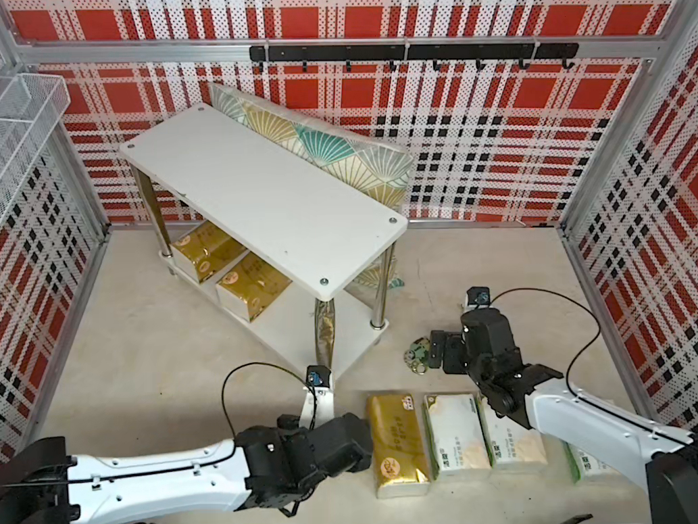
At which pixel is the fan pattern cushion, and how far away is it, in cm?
(384, 176), 81.1 cm
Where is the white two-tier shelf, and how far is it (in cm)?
(290, 254), 71.9 cm
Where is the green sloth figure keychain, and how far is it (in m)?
(417, 357), 0.986 m
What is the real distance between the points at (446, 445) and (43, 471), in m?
0.615
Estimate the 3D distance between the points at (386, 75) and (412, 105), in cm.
9.5
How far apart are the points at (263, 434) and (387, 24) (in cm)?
74.1
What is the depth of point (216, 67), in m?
0.967
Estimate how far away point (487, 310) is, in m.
0.737
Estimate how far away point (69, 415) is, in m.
0.936
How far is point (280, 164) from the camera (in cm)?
88.1
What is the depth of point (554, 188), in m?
1.202
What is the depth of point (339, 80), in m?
0.989
